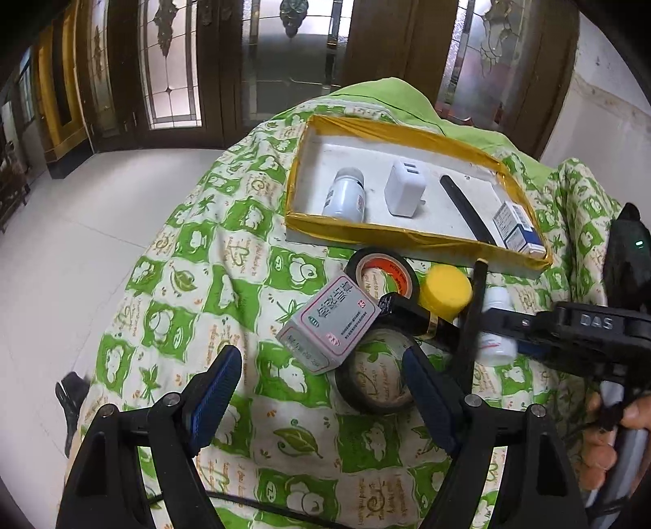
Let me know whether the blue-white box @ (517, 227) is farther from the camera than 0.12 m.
Yep
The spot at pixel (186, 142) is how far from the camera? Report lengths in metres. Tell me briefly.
Close to 1.245 m.
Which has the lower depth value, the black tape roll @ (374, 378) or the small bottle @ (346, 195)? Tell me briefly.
The black tape roll.
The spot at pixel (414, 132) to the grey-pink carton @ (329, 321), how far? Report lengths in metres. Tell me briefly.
0.293 m
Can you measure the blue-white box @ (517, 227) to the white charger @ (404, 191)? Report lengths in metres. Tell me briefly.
0.151 m
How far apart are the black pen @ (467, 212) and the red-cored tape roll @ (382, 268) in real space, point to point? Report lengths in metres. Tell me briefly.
Looks like 0.146 m.
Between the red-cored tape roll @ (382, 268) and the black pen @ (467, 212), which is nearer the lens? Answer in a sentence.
The red-cored tape roll is closer.
